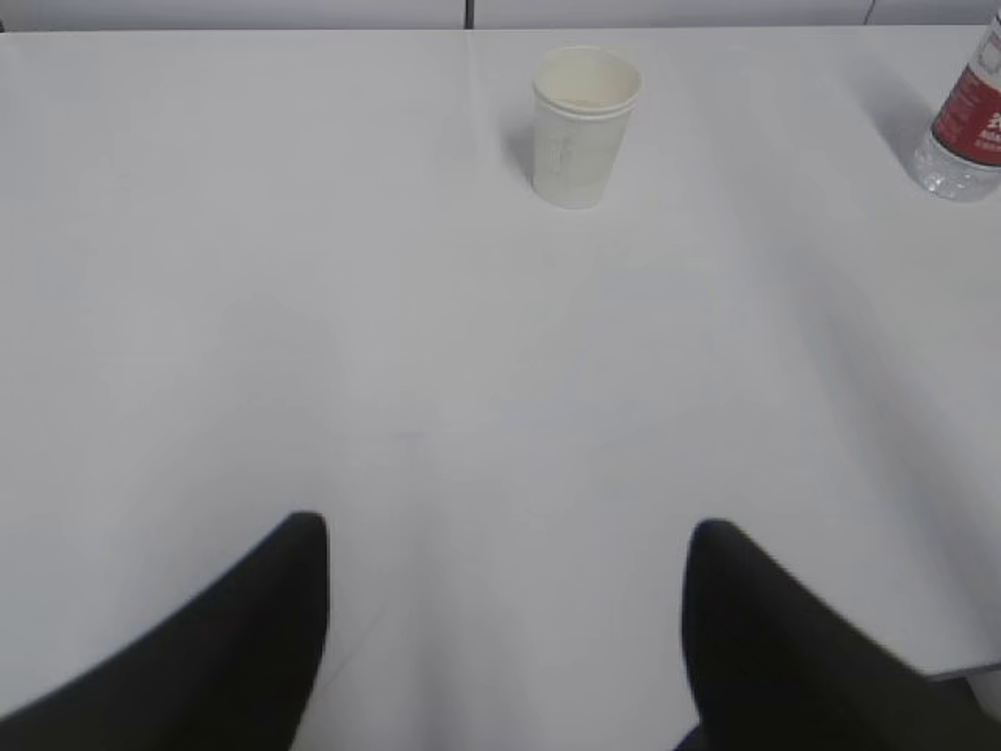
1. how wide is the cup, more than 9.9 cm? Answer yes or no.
no
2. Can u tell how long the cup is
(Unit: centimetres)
10.1 cm
